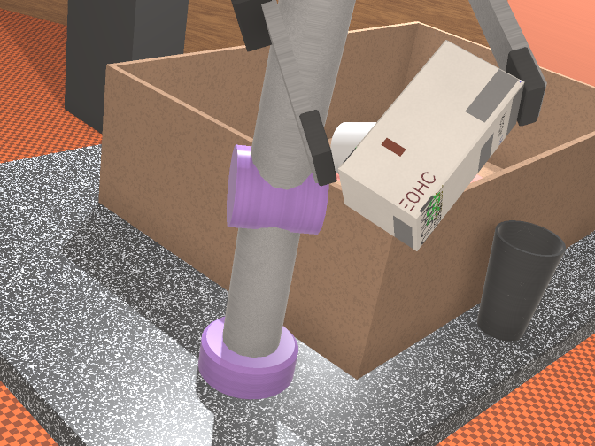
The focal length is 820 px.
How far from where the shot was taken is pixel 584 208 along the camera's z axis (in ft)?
3.473

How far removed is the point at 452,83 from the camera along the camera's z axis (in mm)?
297

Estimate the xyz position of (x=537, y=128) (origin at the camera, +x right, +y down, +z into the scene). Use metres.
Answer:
(0.357, -0.140, 1.219)

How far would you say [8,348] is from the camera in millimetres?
724

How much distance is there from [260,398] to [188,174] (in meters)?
0.259

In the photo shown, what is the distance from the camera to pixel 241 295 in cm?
68.7

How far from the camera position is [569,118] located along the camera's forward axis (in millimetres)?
1182

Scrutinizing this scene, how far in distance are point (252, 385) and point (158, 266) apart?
226 millimetres

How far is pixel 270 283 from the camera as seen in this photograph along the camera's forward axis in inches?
26.65

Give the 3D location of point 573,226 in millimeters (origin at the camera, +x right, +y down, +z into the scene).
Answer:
(355, 4, 1055)

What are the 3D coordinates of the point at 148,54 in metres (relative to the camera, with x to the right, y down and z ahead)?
(-0.512, -0.579, 2.839)

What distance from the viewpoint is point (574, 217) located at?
41.00 inches

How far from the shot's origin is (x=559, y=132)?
1198 millimetres

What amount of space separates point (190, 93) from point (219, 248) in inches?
9.62

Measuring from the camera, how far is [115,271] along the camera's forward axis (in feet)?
2.811

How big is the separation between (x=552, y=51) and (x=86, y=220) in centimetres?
178.5

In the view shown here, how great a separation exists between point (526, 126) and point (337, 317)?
608 millimetres
